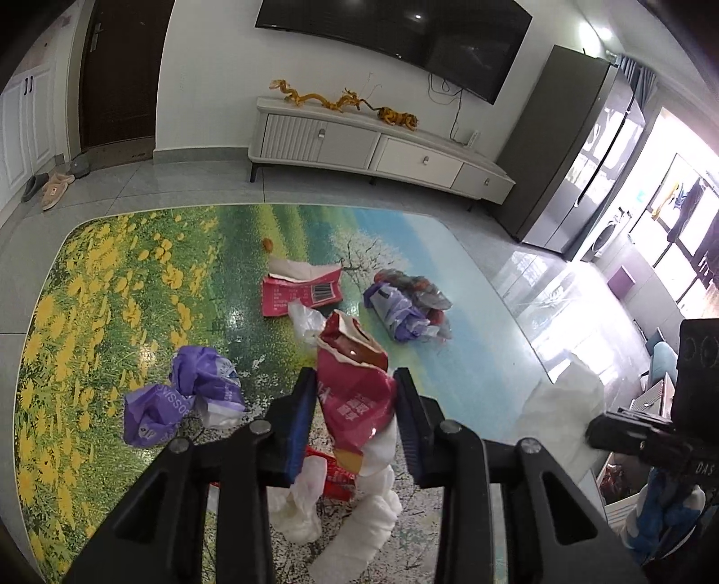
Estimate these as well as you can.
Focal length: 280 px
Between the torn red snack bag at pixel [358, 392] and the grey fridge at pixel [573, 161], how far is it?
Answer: 2097 mm
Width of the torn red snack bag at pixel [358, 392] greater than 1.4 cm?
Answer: yes
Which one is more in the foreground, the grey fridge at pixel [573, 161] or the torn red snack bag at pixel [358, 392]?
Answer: the torn red snack bag
